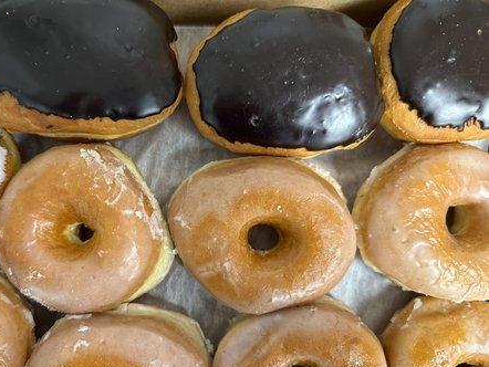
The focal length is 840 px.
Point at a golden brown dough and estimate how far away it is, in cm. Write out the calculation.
Pixel: (268, 208)
Opposite edges: (168, 215), (354, 250)
Size in pixels = sqrt((354 - 168)^2 + (250 - 215)^2) = 189 px
Physical size: about 9.4 cm
Depth = focal length * physical size / size in pixels = 840 * 9.4 / 189 = 41.8 cm
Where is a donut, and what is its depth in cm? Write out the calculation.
Pixel: (284, 82)
Opposite edges: (185, 84), (375, 82)
Size in pixels = sqrt((375 - 185)^2 + (84 - 82)^2) = 190 px
Physical size: about 9.3 cm
Depth = focal length * physical size / size in pixels = 840 * 9.3 / 190 = 41.1 cm
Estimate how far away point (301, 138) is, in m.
0.414
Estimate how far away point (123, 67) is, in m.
0.405
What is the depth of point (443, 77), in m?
0.416
